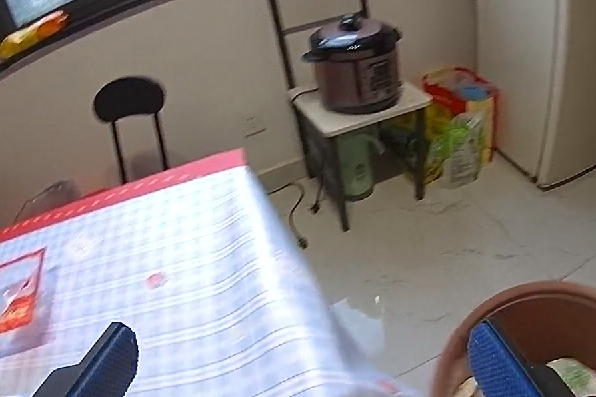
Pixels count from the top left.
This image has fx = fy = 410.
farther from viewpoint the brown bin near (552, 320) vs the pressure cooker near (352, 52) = the pressure cooker
